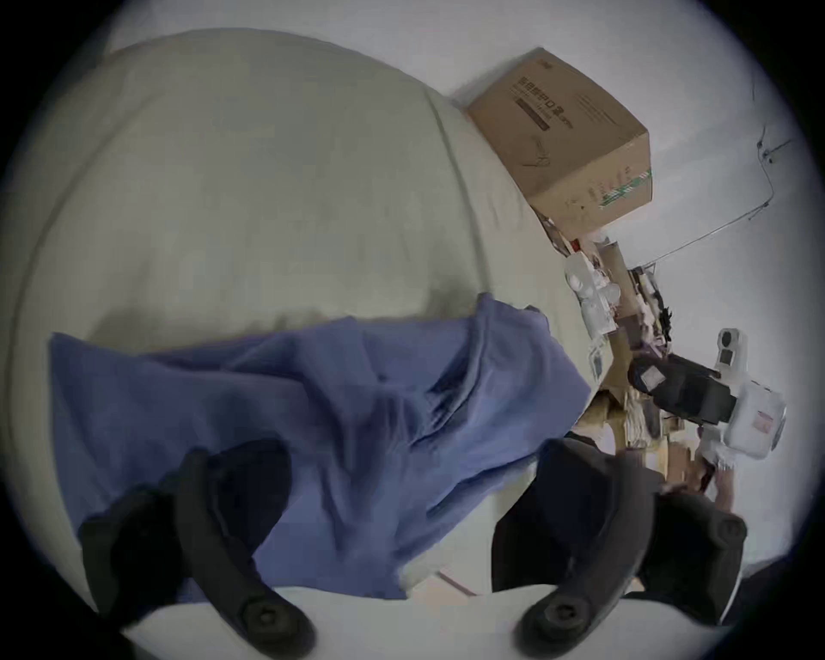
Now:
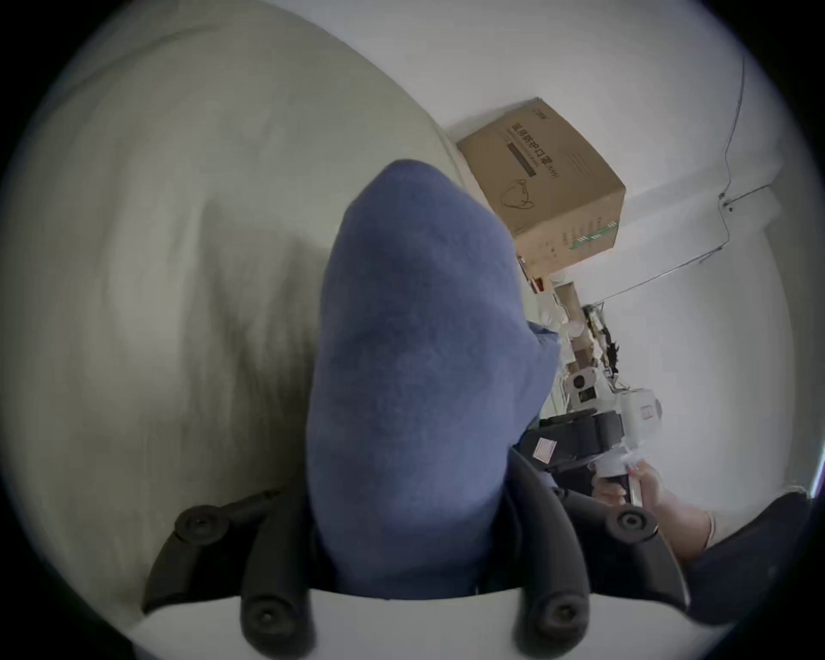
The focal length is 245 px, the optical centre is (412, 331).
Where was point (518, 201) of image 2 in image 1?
[535, 158]
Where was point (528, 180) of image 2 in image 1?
[542, 135]
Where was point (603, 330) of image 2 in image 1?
[655, 294]
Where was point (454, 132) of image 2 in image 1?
[461, 97]
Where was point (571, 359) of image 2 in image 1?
[610, 326]
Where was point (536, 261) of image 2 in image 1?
[567, 221]
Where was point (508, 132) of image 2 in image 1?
[515, 88]
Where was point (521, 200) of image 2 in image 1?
[537, 156]
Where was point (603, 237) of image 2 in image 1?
[637, 190]
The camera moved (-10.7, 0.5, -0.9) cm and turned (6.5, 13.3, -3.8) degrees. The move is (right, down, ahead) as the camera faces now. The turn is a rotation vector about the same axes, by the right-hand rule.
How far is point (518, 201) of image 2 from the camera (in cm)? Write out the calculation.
Same point in image 1: (535, 158)
Lens distortion: too large to triangulate
Depth ≈ 75.9 cm
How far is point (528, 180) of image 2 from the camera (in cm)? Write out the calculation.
Same point in image 1: (542, 135)
Lens distortion: too large to triangulate
Depth ≈ 73.5 cm
